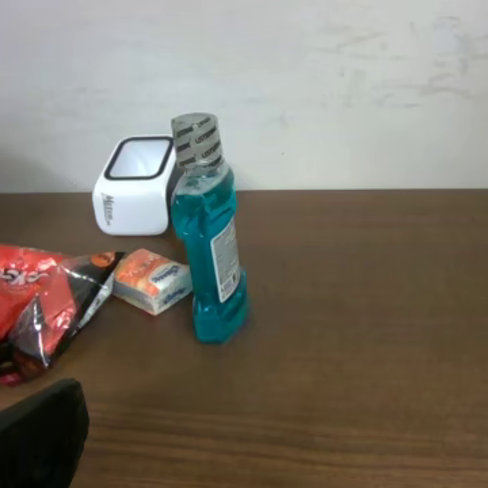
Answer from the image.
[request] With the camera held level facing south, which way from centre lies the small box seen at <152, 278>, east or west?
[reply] east
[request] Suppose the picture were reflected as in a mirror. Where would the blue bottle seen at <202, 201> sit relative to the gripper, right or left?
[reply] right
